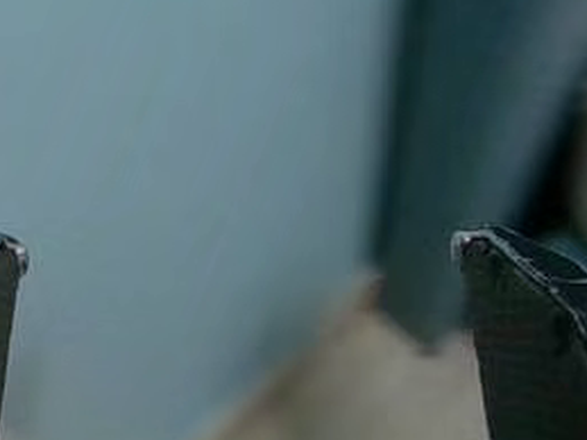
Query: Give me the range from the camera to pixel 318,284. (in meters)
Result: 0.765
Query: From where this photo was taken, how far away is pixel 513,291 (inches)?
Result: 4.0
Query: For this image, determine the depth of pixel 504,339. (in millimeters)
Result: 104
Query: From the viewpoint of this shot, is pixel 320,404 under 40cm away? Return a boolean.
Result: False
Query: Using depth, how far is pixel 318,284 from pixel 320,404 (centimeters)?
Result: 15.8
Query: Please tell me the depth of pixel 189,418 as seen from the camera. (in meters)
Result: 0.758
